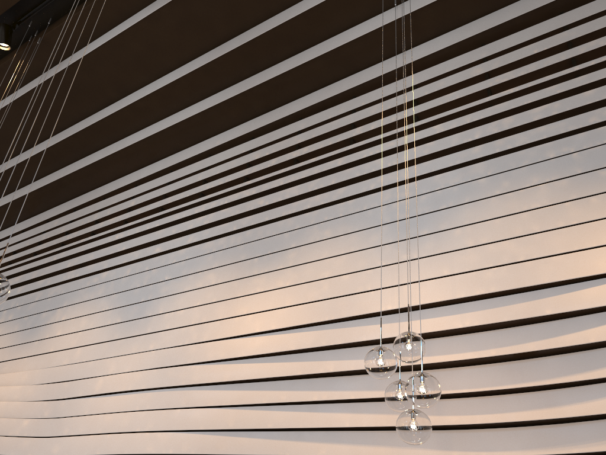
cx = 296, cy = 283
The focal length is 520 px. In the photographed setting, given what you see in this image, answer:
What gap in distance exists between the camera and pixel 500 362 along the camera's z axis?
10.8 ft

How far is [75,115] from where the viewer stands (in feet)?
20.3

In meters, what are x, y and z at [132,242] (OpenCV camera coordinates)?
(-1.78, -0.45, 5.64)

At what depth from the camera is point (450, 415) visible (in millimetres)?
3335

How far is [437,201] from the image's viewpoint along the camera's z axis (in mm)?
3748

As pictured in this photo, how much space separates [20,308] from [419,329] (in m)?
5.04

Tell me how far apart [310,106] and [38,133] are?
3673 millimetres

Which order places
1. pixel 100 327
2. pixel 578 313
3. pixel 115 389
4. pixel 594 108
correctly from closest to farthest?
pixel 578 313
pixel 594 108
pixel 115 389
pixel 100 327

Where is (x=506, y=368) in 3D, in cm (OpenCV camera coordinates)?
(129, 52, 320)

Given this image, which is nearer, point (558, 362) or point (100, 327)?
point (558, 362)

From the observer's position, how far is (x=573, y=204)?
10.5ft

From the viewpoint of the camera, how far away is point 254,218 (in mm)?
4729

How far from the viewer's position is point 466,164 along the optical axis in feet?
12.5

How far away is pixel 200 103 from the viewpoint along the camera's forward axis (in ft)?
18.2

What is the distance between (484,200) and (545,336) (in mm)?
1015

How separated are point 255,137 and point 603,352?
3.89m

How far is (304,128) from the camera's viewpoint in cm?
509

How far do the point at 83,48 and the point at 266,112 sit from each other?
2.07 meters

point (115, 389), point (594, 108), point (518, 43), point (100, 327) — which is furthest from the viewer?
point (100, 327)

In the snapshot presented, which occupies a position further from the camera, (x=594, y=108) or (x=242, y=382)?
(x=242, y=382)

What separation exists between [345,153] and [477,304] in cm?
194

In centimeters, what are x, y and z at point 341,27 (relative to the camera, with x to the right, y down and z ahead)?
(40, -231, 470)
